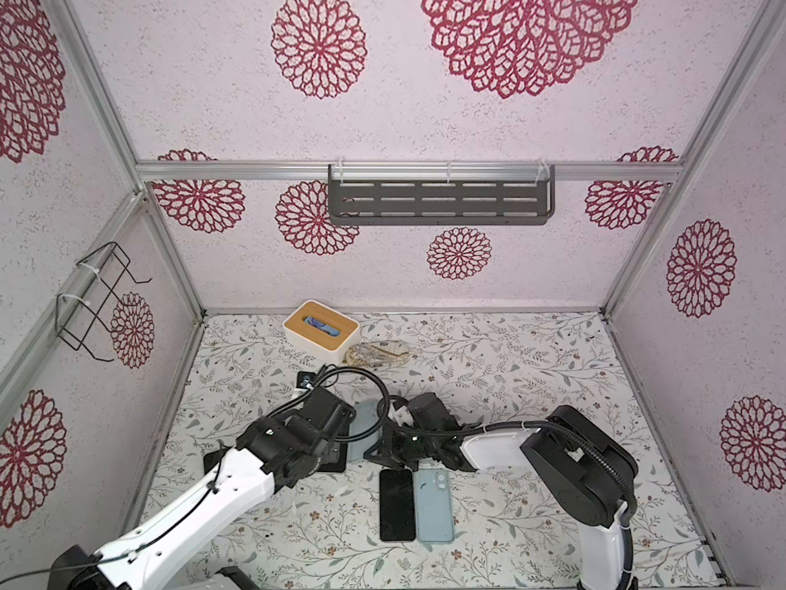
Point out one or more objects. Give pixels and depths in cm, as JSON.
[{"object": "black phone with screen", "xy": [399, 510], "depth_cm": 87.1}, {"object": "black wire rack", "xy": [76, 316], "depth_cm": 73.9}, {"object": "white tissue box wooden lid", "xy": [314, 329], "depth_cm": 112.0}]
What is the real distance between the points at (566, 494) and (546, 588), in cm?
37.4
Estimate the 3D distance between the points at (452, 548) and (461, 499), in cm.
10.1
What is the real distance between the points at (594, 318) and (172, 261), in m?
1.151
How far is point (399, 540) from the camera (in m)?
0.837
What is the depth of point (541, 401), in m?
1.054
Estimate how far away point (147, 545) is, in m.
0.429
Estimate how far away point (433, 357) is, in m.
1.140
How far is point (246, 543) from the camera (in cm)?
84.4
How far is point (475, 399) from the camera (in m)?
1.058
